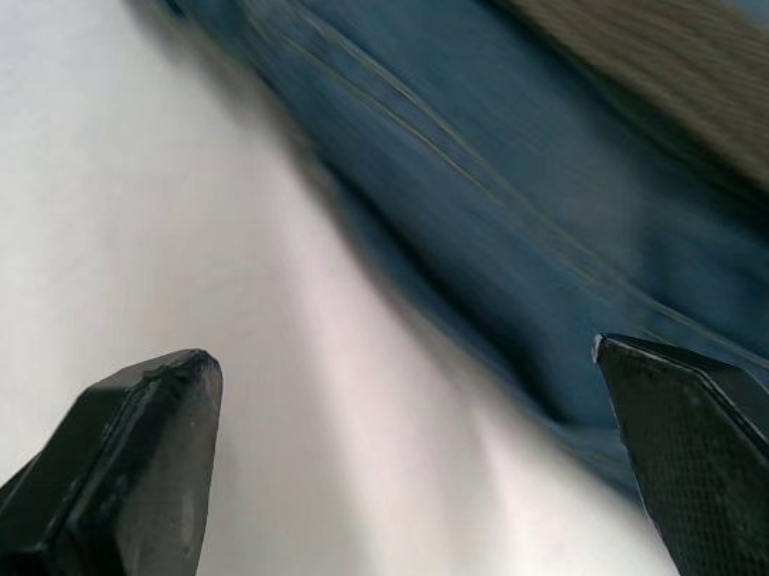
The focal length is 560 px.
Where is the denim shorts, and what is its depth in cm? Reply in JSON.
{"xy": [527, 208], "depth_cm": 13.7}
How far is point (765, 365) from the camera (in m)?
0.135
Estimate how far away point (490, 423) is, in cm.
15.2
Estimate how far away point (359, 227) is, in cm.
15.3
